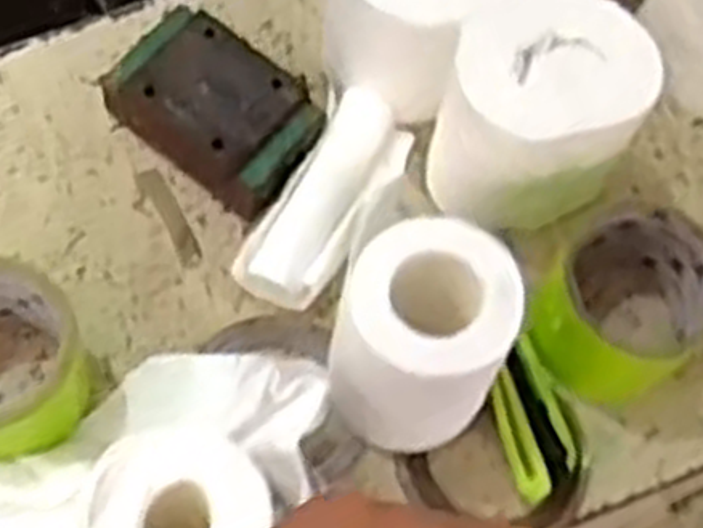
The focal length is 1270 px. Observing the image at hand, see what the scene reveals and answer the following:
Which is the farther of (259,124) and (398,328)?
(259,124)

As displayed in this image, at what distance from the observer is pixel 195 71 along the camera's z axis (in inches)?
27.22

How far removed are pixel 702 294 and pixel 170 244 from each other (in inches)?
11.15

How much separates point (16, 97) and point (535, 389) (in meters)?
0.336

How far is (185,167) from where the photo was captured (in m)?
0.712

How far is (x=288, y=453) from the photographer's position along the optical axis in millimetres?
581

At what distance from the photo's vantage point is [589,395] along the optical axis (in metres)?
0.702

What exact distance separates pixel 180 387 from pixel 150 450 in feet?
0.300

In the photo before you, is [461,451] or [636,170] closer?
[461,451]

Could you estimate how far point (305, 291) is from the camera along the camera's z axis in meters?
0.678

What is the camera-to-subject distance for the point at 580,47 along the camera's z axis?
65.4 cm

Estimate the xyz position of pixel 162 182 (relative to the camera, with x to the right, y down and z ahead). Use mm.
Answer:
(-107, -47, 717)

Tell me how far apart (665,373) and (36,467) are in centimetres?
34.2

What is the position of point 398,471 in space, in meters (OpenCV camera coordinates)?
(0.024, 0.108, 0.665)

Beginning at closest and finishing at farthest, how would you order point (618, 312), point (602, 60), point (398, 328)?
point (398, 328) → point (602, 60) → point (618, 312)

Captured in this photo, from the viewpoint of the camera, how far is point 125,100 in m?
0.698

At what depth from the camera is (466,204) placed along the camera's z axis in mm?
690

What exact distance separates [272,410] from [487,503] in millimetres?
130

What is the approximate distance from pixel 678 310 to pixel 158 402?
11.18 inches

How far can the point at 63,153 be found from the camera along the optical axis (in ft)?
2.363

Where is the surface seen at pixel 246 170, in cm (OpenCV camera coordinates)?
(-5.7, -5.0, 68.9)

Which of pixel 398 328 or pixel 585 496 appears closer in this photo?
pixel 398 328

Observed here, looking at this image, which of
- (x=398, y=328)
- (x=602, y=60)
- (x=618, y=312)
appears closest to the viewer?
(x=398, y=328)
